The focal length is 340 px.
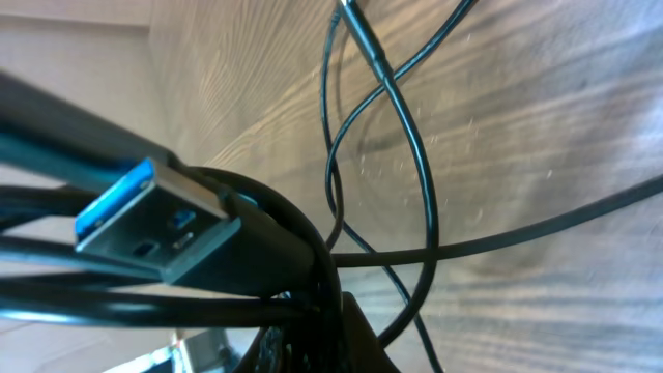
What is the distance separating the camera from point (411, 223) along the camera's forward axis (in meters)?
0.230

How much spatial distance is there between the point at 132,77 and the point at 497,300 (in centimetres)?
94.2

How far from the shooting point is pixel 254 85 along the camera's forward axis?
1.273 ft

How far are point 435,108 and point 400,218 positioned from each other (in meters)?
0.081

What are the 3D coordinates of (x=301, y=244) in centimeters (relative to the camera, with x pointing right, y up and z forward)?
(-0.7, -1.5, 8.5)

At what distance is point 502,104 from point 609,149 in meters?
0.048

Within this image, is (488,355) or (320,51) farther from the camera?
(320,51)

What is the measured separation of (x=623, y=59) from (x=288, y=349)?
0.498 feet

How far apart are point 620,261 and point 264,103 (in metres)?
0.329

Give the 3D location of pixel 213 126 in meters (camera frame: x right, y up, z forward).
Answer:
(-0.187, 0.094, 0.546)

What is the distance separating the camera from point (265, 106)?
374mm

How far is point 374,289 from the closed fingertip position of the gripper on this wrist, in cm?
19.9

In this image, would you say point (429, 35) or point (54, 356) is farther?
point (54, 356)

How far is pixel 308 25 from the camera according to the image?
27.7 cm

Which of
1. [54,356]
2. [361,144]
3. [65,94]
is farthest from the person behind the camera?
[65,94]

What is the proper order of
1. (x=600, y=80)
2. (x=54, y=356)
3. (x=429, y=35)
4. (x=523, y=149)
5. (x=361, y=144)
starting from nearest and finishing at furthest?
(x=600, y=80) < (x=523, y=149) < (x=429, y=35) < (x=361, y=144) < (x=54, y=356)

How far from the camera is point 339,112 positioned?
26.8 cm

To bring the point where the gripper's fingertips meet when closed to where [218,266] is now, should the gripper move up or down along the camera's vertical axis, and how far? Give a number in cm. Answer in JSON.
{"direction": "up", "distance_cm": 1.8}

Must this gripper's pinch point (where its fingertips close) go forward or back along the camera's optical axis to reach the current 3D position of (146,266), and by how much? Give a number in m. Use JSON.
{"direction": "back", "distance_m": 0.027}

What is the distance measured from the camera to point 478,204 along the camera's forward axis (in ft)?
0.606

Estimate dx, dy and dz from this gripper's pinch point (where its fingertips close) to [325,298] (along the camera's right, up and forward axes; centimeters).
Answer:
(-0.1, 0.6, -1.0)

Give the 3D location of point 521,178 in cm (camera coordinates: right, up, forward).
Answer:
(9.4, 0.3, 16.3)

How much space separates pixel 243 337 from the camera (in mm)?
705

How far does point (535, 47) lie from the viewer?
0.145 metres

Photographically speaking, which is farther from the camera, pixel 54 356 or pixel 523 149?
pixel 54 356

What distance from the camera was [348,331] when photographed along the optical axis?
68 mm

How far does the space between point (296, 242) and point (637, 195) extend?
135 mm
